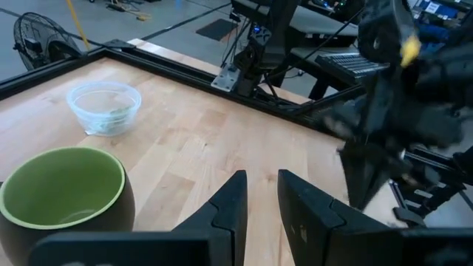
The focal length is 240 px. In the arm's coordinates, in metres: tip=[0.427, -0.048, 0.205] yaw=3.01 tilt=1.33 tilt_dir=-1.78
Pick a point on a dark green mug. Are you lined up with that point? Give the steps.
Dark green mug: pixel (66, 193)
Spot straight below the gripper: below the picture
Error right in the picture ~ -0.140 m
Error up in the picture ~ 0.076 m
Picture right, in the arm's axes = (cos(yaw), sin(yaw)) = (cos(3.01), sin(3.01)) = (-0.991, 0.131)
Picture up, in the arm's axes = (-sin(yaw), cos(yaw)) = (-0.131, -0.991)
Move = error right * picture right + error up * picture up = -0.140 * (-0.991, 0.131) + 0.076 * (-0.131, -0.991) = (0.129, -0.094) m
New position = tip + move = (0.427, -0.048) + (0.129, -0.094) = (0.556, -0.142) m
Distance to move = sqrt(0.129**2 + (-0.094)**2) = 0.160 m
Lined up (within 0.02 m)? 0.160 >= 0.02, so no
